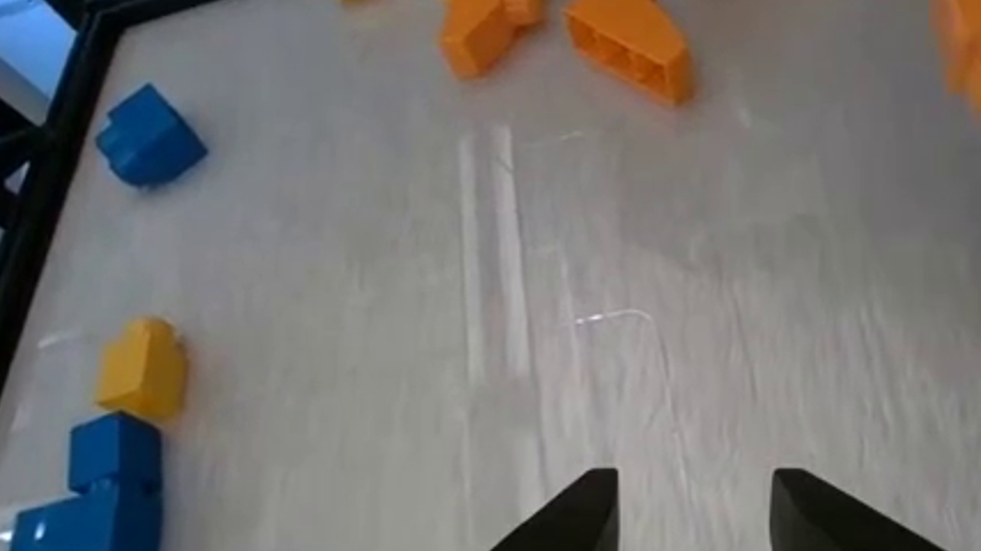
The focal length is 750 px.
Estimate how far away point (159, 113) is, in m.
0.520
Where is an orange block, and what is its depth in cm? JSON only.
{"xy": [621, 26], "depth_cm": 44.9}
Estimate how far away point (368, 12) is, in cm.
56.8
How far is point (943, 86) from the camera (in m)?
0.412
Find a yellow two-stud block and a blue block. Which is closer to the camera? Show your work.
Yellow two-stud block: at (145, 366), depth ~ 41.6 cm
Blue block: at (150, 148), depth ~ 51.3 cm
Comparison: 41.6 < 51.3
Closer to the camera: yellow two-stud block
